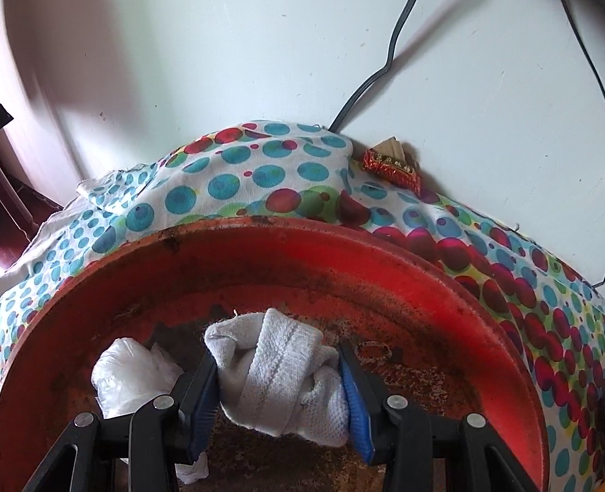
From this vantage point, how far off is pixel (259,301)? Roughly 6.5 inches.
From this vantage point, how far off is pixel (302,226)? Roughly 6.2 inches.
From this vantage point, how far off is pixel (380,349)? Roughly 6.0 inches.
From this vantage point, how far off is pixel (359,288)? Roughly 6.6 inches.
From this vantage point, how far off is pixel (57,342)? Roughly 4.4 inches.
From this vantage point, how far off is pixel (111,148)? Roughly 17.9 inches.
